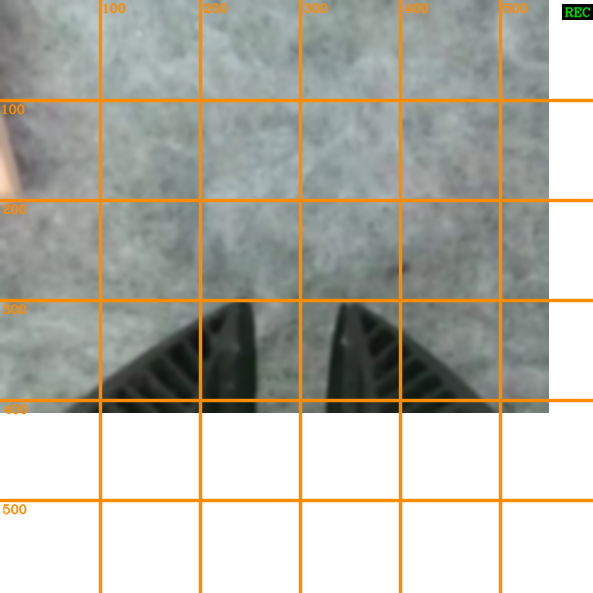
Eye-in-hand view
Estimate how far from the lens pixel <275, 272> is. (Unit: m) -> 0.15 m
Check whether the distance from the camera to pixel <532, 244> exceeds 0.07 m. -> yes
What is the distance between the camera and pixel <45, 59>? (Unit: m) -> 0.15 m
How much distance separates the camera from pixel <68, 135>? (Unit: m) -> 0.14 m
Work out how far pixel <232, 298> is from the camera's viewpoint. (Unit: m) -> 0.14 m
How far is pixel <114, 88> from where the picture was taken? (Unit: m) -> 0.15 m
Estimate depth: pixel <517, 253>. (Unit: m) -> 0.15 m
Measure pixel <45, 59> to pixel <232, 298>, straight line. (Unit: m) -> 0.06 m
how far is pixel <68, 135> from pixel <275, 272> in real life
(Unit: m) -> 0.05 m
